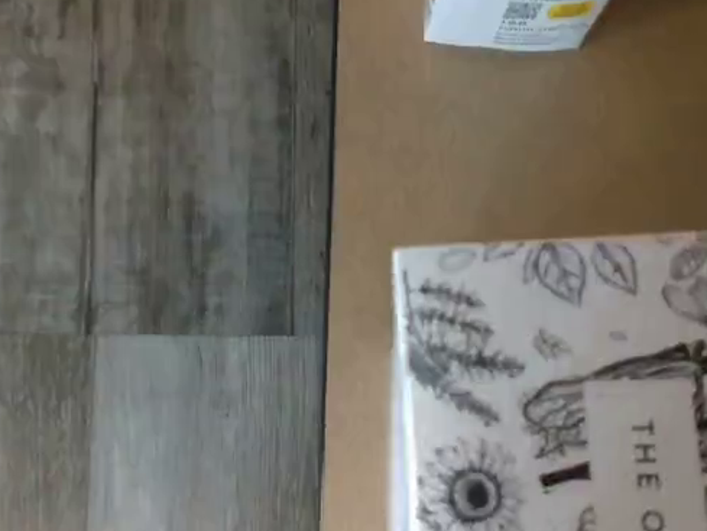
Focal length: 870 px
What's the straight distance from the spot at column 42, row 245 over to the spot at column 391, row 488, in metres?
0.188 m
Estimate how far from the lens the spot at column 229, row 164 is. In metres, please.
0.389 m
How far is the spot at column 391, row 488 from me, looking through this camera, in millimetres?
295 mm
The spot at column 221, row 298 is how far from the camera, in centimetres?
37.8 cm
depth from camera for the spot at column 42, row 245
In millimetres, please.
381 mm
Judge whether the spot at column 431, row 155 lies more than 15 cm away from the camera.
Yes
